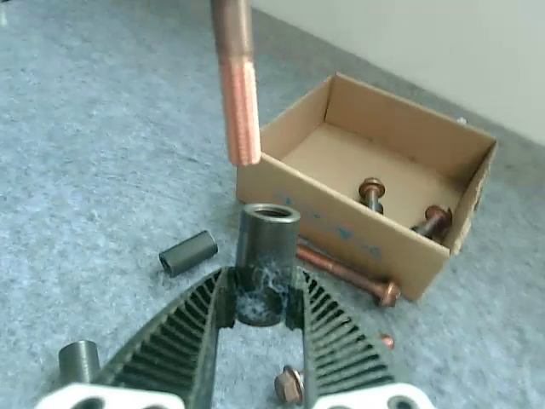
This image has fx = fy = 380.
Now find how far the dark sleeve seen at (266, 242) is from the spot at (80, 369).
14.0 centimeters
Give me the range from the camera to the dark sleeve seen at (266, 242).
11.3 centimeters
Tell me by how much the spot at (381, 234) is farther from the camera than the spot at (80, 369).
4.9 centimeters
